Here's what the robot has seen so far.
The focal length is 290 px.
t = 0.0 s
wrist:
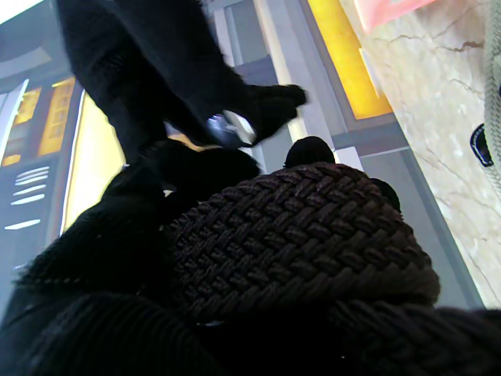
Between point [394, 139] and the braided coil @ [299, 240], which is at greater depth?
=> point [394, 139]
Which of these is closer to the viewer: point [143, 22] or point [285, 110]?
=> point [143, 22]
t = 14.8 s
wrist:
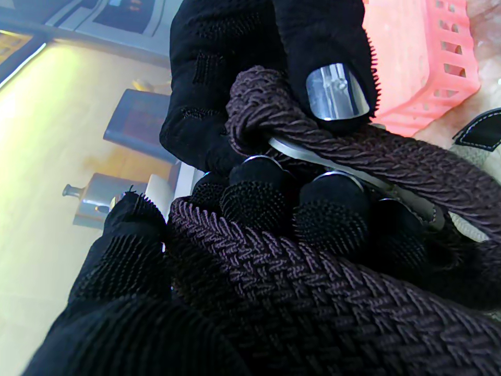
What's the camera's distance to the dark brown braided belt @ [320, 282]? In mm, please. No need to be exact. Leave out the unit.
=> 83
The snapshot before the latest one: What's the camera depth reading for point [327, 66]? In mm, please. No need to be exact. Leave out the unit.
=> 577
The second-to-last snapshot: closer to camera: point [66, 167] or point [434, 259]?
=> point [434, 259]
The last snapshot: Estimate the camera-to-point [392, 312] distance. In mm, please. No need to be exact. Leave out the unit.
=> 75
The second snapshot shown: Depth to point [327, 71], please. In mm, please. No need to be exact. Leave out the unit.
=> 74
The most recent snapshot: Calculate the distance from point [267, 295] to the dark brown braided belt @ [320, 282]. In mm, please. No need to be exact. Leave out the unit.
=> 17
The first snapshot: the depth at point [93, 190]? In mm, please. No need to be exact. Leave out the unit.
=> 553
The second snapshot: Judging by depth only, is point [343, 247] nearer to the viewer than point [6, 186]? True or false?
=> True.
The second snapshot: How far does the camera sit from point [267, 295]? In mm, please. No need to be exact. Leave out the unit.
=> 86
